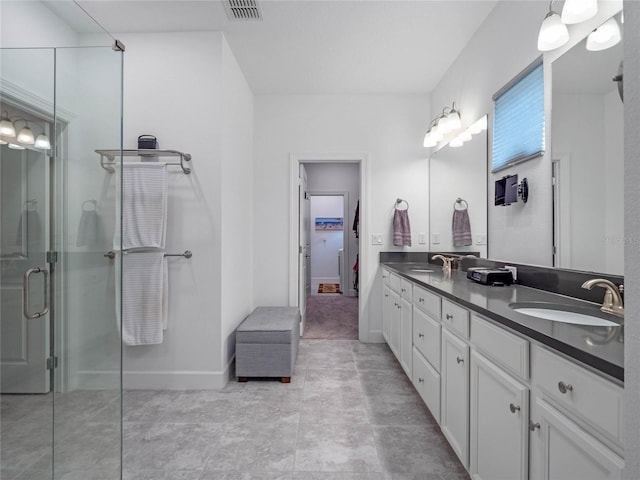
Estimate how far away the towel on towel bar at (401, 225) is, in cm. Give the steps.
Endpoints: (401, 209), (402, 246)
Real size ≈ 37.9 cm
Apparent size = sqrt((402 - 401)^2 + (246 - 209)^2) = 37 px
Focal length ≈ 310 px
Depth = focal length * real size / apparent size = 310 * 37.9 / 37 = 317.5 cm
